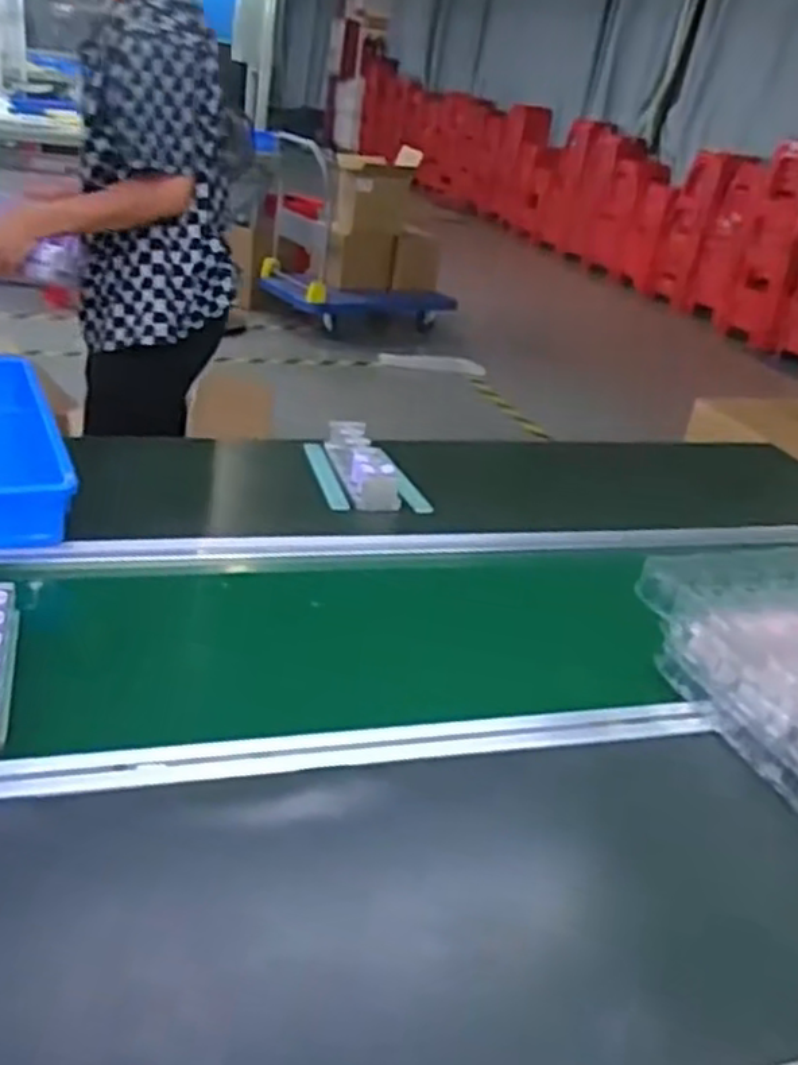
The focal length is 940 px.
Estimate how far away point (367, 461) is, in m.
1.23
